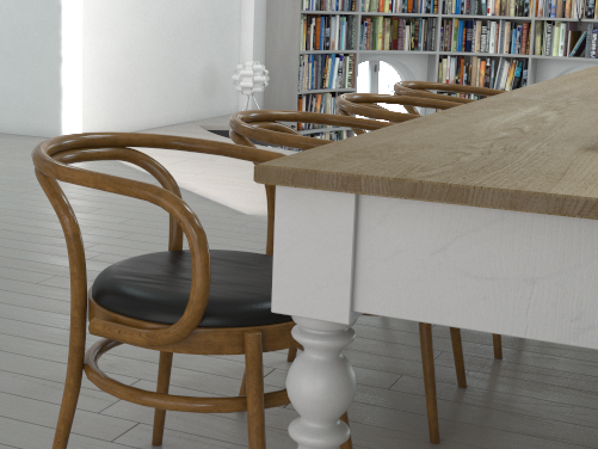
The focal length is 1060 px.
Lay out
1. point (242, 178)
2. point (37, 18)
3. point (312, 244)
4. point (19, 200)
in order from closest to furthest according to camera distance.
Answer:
point (312, 244) → point (19, 200) → point (242, 178) → point (37, 18)

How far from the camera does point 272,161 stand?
1420 mm

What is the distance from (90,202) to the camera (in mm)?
5297

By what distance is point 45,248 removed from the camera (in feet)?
14.0

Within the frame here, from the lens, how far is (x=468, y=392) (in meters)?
2.88

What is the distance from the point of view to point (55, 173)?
6.14ft

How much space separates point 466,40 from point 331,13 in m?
1.63

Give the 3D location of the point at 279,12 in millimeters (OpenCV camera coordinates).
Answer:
(-181, -1994, 9925)

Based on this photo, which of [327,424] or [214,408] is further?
[214,408]

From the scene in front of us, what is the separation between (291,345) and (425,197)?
667 millimetres

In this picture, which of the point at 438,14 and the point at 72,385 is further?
the point at 438,14

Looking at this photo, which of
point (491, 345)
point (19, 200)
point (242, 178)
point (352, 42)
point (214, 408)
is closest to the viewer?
point (214, 408)

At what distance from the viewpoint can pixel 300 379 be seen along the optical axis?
146 centimetres

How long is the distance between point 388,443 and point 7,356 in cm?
115

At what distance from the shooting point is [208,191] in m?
5.73

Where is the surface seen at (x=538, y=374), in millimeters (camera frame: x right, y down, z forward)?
(678, 424, 3045)

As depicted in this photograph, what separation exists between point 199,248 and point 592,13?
948 cm

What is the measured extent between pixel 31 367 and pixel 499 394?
4.19 feet

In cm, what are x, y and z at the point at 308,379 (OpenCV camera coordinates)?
(1, 21, 145)

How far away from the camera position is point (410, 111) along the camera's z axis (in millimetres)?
3920

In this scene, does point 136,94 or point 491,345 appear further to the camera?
point 136,94

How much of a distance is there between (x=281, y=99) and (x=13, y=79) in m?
3.04

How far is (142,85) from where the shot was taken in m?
8.29
